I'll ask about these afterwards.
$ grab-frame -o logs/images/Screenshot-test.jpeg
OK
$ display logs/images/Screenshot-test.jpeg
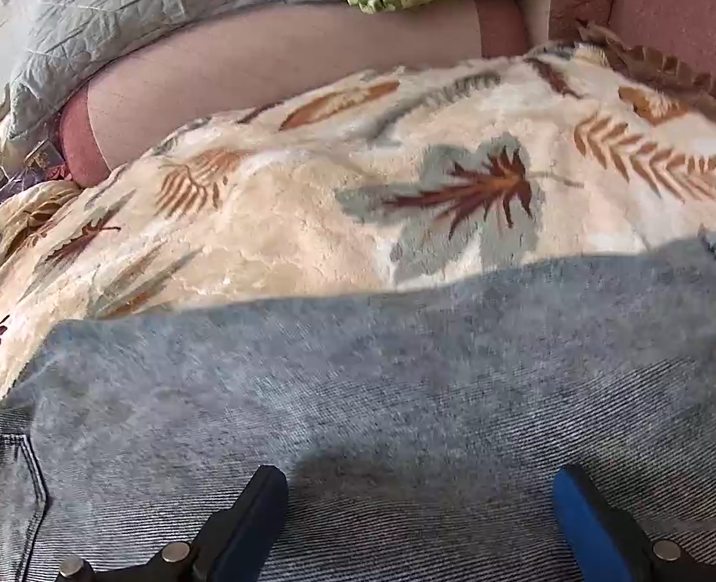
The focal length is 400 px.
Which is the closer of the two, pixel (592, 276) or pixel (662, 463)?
pixel (662, 463)
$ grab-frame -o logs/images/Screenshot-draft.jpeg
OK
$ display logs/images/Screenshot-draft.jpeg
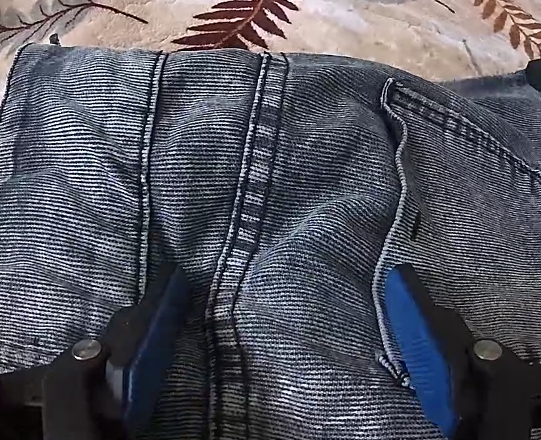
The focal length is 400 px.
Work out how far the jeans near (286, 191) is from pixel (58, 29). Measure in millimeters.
173
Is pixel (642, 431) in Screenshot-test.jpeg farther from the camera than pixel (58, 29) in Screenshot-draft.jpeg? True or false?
False
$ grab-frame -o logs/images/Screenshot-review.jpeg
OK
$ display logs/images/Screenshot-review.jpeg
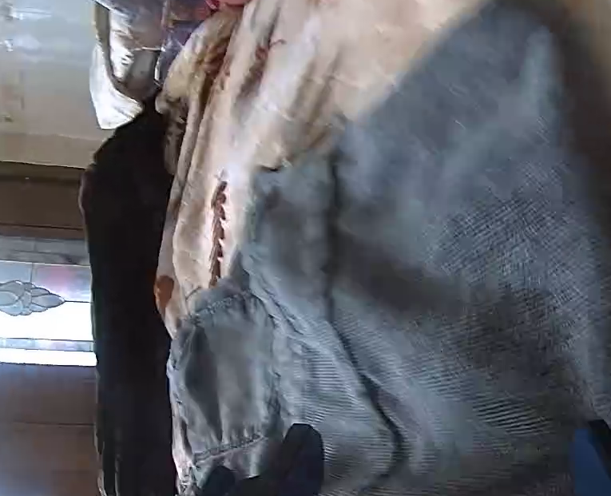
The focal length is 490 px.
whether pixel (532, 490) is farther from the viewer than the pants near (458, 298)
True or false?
False
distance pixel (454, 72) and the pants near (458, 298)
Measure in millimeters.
70
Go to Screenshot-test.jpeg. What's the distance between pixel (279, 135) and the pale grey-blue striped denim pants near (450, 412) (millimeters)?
326
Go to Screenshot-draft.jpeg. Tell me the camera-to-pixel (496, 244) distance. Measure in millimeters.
131
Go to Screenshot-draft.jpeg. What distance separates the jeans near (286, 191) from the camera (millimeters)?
119
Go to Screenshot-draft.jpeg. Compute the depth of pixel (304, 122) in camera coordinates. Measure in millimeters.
127
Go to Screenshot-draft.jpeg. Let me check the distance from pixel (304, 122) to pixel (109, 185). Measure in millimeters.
65
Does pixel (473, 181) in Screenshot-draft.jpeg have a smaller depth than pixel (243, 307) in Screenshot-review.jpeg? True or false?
True
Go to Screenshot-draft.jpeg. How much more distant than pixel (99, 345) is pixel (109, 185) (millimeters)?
36
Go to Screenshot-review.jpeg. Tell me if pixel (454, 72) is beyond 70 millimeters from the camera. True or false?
True
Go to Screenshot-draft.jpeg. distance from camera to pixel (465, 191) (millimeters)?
138
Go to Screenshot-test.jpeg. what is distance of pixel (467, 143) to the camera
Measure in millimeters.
279
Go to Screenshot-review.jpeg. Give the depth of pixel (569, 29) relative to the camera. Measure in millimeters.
119
